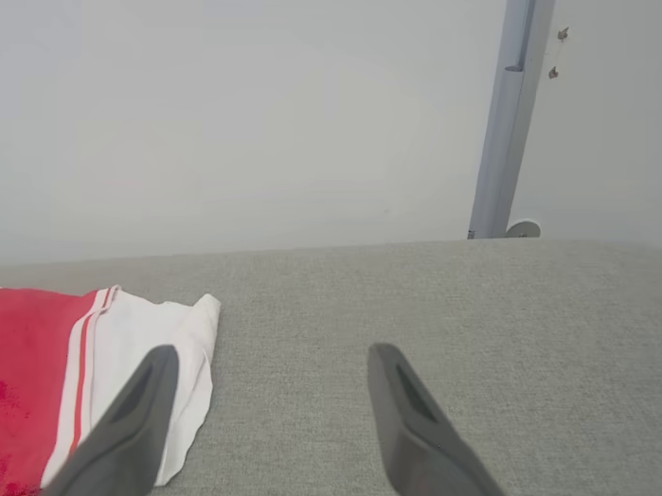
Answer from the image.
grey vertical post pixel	(504,97)
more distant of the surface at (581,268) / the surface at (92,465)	the surface at (581,268)
